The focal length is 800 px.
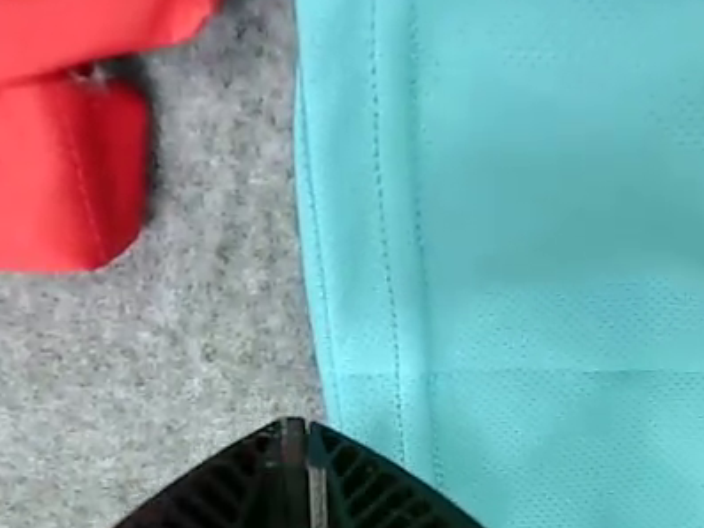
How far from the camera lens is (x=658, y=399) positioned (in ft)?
0.566

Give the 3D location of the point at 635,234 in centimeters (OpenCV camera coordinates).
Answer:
(5.6, -0.6, 16.0)

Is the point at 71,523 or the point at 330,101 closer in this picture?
the point at 330,101

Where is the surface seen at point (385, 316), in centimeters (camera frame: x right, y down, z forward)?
(0.7, 1.1, 16.3)

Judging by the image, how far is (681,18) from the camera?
14.5 centimetres

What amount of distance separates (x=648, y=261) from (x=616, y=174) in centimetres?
2.0

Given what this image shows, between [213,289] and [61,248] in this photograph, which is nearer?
[61,248]

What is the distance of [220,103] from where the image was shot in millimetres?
150

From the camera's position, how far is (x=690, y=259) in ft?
0.530

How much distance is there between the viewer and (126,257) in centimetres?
16.1

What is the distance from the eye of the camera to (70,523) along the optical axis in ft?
0.610

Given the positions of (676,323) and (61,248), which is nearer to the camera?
(61,248)

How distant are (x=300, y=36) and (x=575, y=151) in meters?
0.055

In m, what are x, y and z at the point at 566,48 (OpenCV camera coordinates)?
(0.038, -0.038, 0.146)

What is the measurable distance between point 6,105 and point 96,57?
0.017 metres

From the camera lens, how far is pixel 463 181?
0.155 m

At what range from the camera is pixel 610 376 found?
0.171 meters

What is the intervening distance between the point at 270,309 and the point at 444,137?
0.049m

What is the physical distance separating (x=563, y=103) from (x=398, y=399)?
0.219 feet

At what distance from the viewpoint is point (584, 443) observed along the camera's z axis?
6.91 inches
